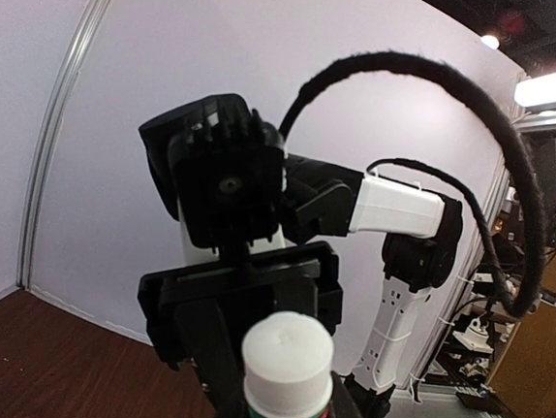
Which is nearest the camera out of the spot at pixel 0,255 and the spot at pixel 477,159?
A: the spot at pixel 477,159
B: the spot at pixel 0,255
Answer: B
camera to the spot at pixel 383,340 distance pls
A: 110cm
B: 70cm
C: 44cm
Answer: C
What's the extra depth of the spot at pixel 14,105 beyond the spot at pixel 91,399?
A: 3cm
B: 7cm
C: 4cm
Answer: B
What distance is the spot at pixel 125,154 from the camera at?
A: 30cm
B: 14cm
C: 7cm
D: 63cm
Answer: D
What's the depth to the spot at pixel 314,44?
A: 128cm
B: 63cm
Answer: B
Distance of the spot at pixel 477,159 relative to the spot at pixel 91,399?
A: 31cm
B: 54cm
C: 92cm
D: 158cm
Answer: C
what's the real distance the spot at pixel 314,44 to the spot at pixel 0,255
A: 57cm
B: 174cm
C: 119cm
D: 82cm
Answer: D
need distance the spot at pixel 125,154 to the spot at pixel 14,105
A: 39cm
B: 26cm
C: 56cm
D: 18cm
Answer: B
